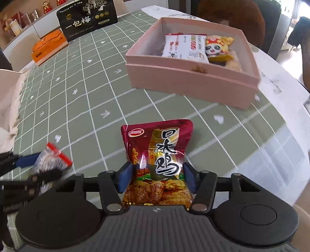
How long would a straight line from the red chicken snack pouch at column 159, row 166 to the spot at pixel column 222, row 164 be? A rough figure will do. Roughly 9 centimeters.
Could you work out the distance between the spot at pixel column 228, row 27 and the pink box at column 191, row 85? A rough figure will do. It comes to 20 centimeters.
How far does the pink box at column 191, row 85 lie from the point of view of this shot? A rough figure will do. Roughly 20 centimeters from the viewpoint.
What's the z-distance of the red chicken snack pouch at column 159, row 166 from the camera? A rough figure will do. Close to 12 centimeters.
From the camera, how far is the spot at pixel column 222, row 164? A rough figure will do. About 17 centimeters.
